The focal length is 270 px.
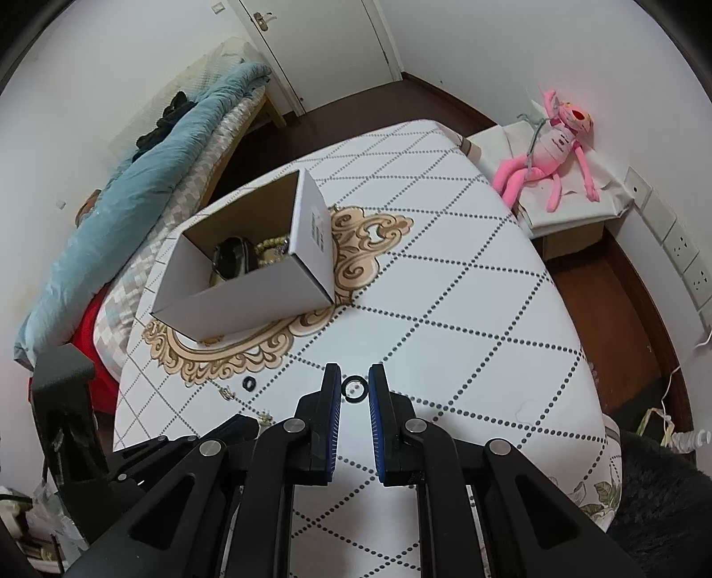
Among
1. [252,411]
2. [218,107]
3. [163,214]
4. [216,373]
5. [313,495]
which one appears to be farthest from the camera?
[218,107]

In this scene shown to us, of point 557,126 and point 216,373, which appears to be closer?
point 216,373

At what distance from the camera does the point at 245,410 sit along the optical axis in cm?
20.8

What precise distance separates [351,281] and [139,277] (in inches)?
19.00

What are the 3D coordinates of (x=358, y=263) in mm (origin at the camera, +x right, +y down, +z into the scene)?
(4, -34, 244)

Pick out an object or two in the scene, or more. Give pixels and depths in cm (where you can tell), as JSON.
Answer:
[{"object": "teal blanket", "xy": [134, 187], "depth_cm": 44.7}, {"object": "pink plush toy", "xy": [552, 147], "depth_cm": 45.8}, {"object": "dark ring", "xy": [249, 383]}, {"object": "black ring", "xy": [355, 389]}]

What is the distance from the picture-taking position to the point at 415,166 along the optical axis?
29.0 cm

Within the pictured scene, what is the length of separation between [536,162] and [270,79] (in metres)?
1.98

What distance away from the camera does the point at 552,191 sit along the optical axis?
48.6 centimetres

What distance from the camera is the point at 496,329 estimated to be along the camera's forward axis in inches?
6.79

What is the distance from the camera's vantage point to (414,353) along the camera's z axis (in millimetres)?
187

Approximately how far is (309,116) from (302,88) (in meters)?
0.26

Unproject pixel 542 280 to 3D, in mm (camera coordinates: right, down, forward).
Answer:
(145, -16, 174)

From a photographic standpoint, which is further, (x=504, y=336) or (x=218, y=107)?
(x=218, y=107)

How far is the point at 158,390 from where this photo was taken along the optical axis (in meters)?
0.26

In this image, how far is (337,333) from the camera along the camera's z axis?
0.711ft

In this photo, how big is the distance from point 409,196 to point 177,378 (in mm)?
325

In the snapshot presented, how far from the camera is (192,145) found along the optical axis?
0.63m
